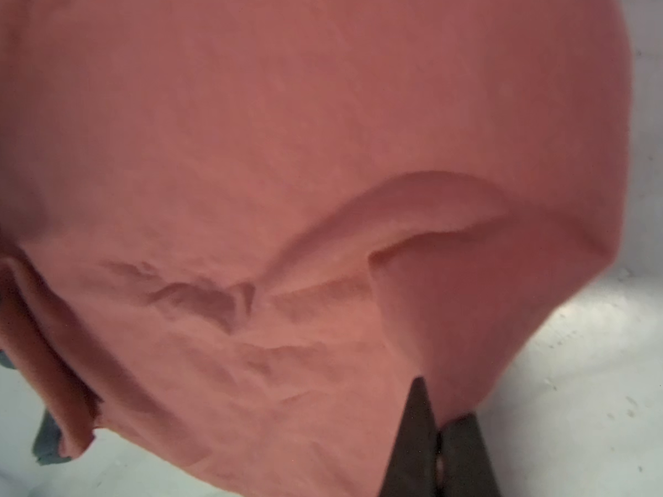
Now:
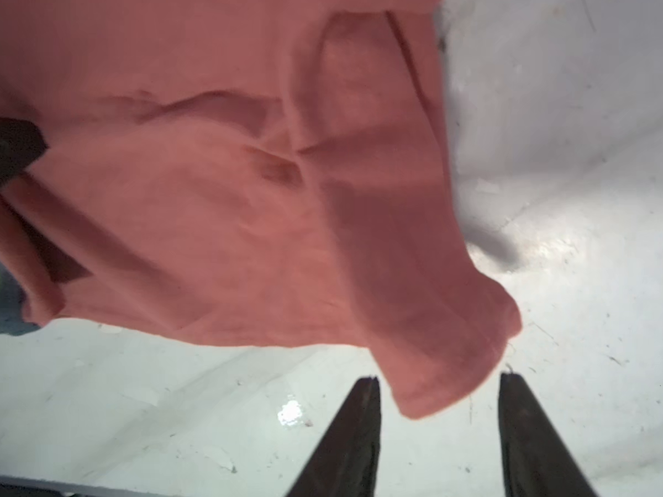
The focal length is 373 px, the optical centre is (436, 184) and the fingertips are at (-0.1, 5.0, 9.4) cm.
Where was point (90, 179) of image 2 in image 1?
[112, 328]
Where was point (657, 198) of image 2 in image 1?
[617, 436]
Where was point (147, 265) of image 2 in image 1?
[158, 406]
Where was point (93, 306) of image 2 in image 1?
[121, 425]
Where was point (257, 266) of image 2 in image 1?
[241, 430]
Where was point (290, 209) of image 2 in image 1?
[270, 393]
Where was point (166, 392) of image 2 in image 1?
out of view
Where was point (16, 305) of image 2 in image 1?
[54, 441]
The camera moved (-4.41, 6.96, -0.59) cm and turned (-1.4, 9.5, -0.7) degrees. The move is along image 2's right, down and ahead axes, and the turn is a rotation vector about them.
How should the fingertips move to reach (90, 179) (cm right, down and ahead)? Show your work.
Same point in image 1: (112, 328)
Lens distortion: small
Without the rotation = (112, 328) rotated by (1.4, -9.5, 0.7) degrees = (-14, 338)
Disparity in y = 338 − 179 = 159 px
Pixels from centre = 338 − 184 = 154 px
Depth = (focal length × move down − pixels from centre × move ahead) / disparity = (373 × 6.96 − 154 × (-0.59)) / 159 = (2596.08 − (-90.86)) / 159 = 2686.94 / 159 = 16.9 cm
Right of the camera = (x − centre x) × depth / focal length = (90 − 436) × 16.9 / 373 = -15.7 cm
Down from the camera = (y − centre y) × depth / focal length = (179 − 184) × 16.9 / 373 = -0.2 cm
Offset = (right, down, depth) − fingertips = (-15.7, -0.2, 16.9) − (-0.1, 5.0, 9.4) = (-15.6, -5.2, 7.5) cm
Between the fingers? no
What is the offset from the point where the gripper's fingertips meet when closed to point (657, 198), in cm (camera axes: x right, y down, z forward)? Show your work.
Same point in image 1: (617, 436)
Lens distortion: small
Without the rotation = (617, 436) rotated by (1.4, -9.5, 0.7) degrees = (541, 410)
Disparity in y = 410 − 198 = 212 px
Pixels from centre = 410 − 184 = 226 px
Depth = (focal length × move down − pixels from centre × move ahead) / disparity = (373 × 6.96 − 226 × (-0.59)) / 212 = (2596.08 − (-133.34)) / 212 = 2729.42 / 212 = 12.9 cm
Right of the camera = (x − centre x) × depth / focal length = (657 − 436) × 12.9 / 373 = 7.6 cm
Down from the camera = (y − centre y) × depth / focal length = (198 − 184) × 12.9 / 373 = 0.5 cm
Offset = (right, down, depth) − fingertips = (7.6, 0.5, 12.9) − (-0.1, 5.0, 9.4) = (7.7, -4.5, 3.5) cm
Between the fingers? no
